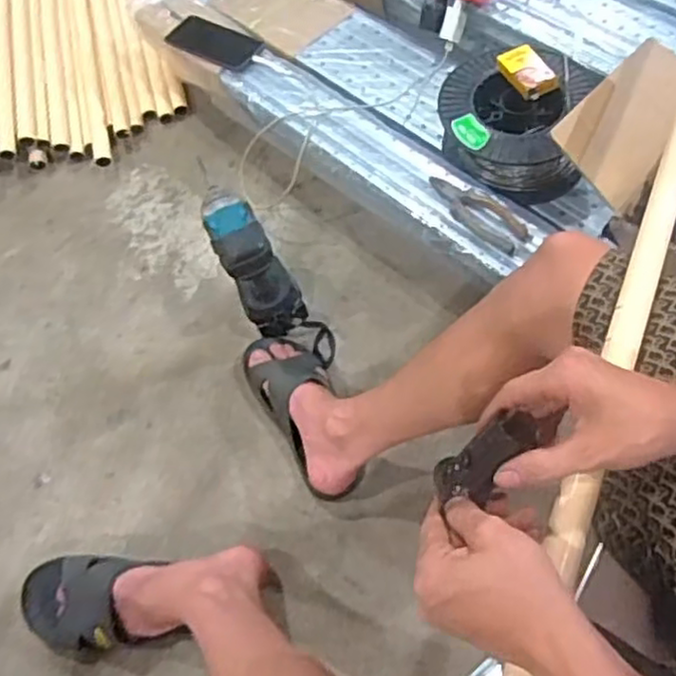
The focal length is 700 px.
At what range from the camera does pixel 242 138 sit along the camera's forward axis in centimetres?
126.0

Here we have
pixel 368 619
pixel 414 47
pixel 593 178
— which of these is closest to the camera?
pixel 593 178

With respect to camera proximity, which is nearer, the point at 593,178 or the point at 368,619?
the point at 593,178

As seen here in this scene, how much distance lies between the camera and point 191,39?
115.7 cm

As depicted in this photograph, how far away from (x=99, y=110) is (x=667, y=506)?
118.6 cm

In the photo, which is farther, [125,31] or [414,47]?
[125,31]

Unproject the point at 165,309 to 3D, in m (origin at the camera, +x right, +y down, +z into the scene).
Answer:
(-0.248, -0.059, 1.169)

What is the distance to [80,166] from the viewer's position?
130.1cm

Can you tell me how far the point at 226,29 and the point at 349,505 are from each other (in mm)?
792

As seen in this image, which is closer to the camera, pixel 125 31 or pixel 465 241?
pixel 465 241

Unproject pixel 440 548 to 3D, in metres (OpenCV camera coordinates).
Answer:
(0.070, 0.126, 0.464)

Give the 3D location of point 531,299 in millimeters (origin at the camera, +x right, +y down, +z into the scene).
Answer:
(177, -37, 616)

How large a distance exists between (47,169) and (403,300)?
2.186 feet

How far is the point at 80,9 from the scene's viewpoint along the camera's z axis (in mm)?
1436

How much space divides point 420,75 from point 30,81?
0.697 m

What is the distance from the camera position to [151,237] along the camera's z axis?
1216mm

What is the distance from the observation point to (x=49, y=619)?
949 millimetres

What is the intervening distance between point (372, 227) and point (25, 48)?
2.488 ft

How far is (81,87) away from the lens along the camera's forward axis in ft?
4.406

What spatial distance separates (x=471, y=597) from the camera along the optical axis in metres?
0.431

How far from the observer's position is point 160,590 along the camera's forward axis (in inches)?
34.32

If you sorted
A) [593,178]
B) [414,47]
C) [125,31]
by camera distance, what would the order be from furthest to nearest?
[125,31]
[414,47]
[593,178]

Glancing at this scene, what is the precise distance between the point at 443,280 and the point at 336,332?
182 mm
